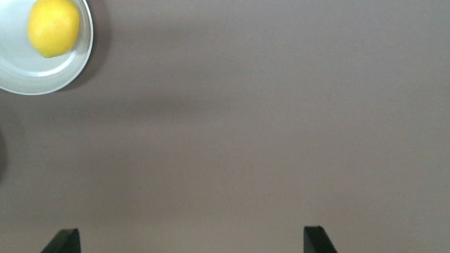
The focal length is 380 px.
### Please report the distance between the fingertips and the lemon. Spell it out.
Sixteen inches

